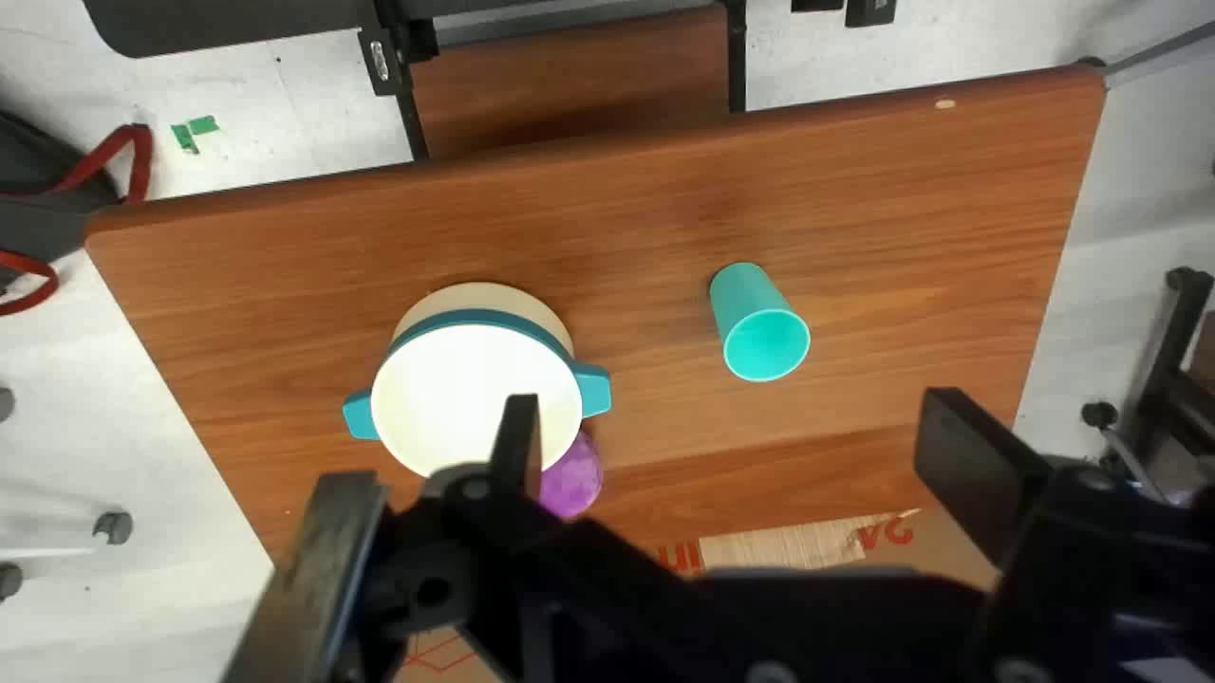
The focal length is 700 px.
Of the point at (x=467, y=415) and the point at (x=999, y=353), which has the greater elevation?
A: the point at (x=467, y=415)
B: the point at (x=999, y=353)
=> A
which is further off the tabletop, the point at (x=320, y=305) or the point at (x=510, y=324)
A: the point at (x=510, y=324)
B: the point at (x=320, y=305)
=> A
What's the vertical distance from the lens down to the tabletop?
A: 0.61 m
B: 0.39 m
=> B
